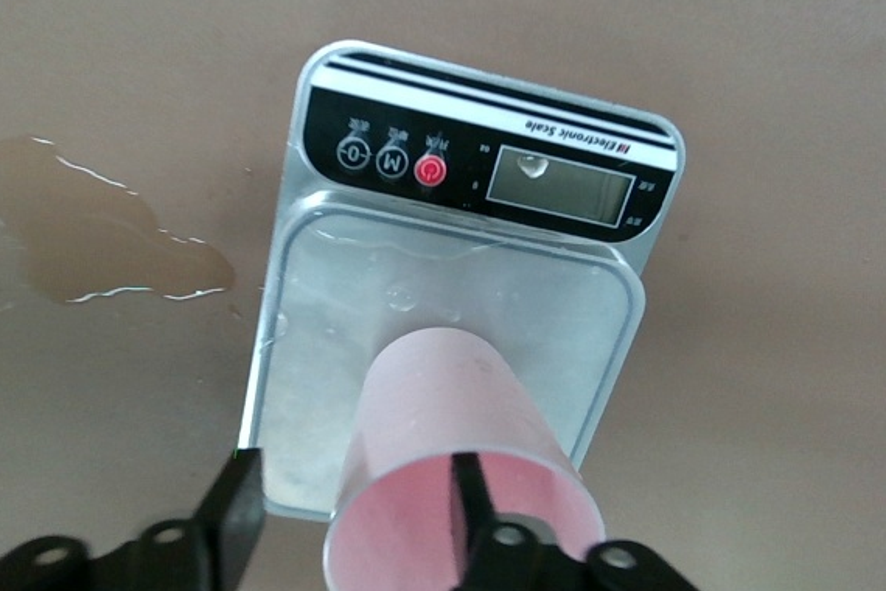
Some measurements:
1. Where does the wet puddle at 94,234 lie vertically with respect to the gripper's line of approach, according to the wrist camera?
up 6.3 cm
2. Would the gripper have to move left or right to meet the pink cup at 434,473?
right
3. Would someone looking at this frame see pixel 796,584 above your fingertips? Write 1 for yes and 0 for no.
0
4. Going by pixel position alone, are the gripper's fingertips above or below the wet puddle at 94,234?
below
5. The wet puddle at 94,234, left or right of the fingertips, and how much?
left 11.5 cm
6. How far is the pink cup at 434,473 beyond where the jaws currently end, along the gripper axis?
4.5 cm
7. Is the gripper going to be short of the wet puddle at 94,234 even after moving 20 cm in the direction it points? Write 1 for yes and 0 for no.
0
